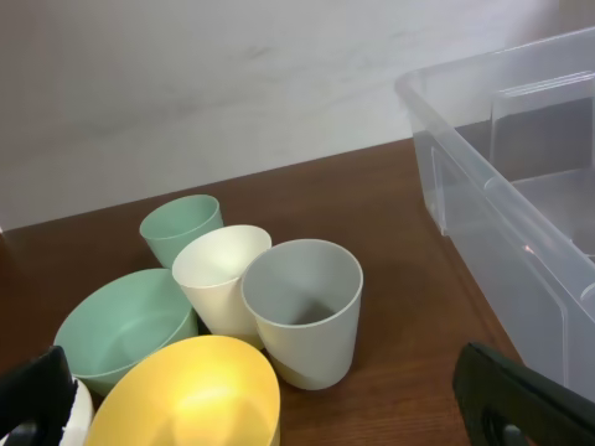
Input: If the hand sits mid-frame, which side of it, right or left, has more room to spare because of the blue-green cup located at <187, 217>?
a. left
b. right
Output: b
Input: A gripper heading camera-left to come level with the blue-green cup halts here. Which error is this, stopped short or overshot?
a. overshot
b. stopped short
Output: b
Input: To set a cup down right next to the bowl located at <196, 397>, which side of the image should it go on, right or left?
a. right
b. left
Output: b
